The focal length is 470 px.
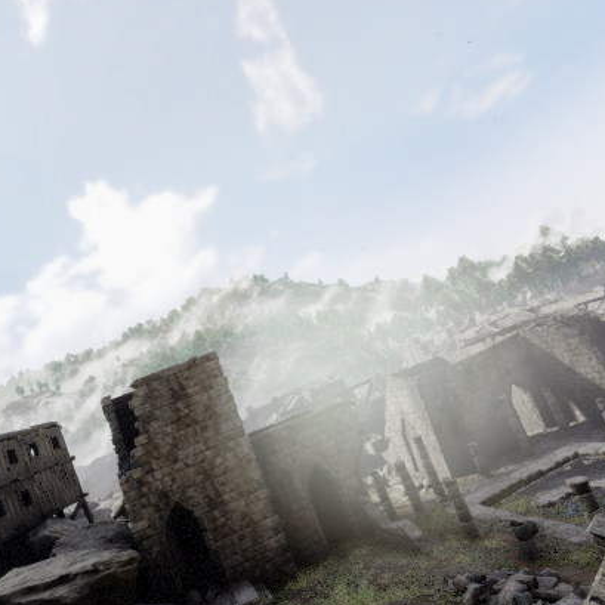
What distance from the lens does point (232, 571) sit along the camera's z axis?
20.2 meters

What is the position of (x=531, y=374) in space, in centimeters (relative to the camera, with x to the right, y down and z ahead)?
(1661, 554, 3756)

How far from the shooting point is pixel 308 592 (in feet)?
59.9

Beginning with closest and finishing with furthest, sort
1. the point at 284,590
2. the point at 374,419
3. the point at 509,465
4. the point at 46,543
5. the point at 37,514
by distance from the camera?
1. the point at 284,590
2. the point at 46,543
3. the point at 37,514
4. the point at 509,465
5. the point at 374,419

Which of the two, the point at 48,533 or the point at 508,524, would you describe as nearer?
the point at 508,524

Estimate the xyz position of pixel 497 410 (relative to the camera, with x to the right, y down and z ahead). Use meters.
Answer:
(13.56, 7.85, 35.76)

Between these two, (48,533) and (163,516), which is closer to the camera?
(163,516)

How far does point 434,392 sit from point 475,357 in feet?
16.1

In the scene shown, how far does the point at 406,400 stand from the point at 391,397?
181 cm

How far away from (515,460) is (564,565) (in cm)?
1563

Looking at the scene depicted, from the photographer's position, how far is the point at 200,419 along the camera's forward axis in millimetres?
21439

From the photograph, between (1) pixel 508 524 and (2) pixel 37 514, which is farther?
(2) pixel 37 514

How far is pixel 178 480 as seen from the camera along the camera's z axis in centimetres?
2047

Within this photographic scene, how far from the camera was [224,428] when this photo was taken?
21.6 metres

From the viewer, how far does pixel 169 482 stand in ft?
66.7

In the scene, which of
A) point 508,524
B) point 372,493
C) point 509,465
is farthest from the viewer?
point 372,493

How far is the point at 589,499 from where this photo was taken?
51.5 feet

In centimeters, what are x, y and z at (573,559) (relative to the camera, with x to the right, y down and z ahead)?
(913, 894, 1763)

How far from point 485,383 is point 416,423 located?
577 centimetres

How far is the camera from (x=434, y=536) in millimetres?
22653

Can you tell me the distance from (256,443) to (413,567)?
845 centimetres

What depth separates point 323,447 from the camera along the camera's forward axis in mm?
23973

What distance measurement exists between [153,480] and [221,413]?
13.6 feet
